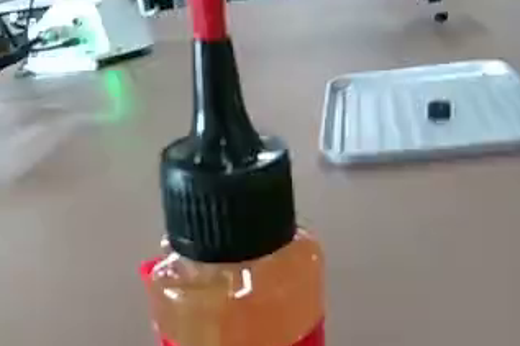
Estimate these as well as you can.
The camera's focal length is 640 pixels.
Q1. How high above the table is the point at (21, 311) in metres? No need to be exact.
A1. 0.00

